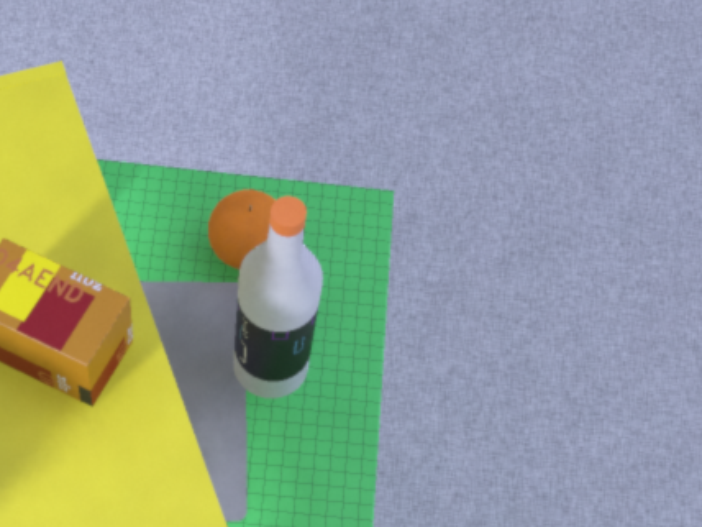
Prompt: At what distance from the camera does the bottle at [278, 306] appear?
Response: Looks like 4.5 ft.

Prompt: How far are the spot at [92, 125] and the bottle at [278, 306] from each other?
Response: My estimate is 4.8 ft.

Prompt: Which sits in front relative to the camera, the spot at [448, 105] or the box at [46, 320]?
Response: The box at [46, 320] is in front.

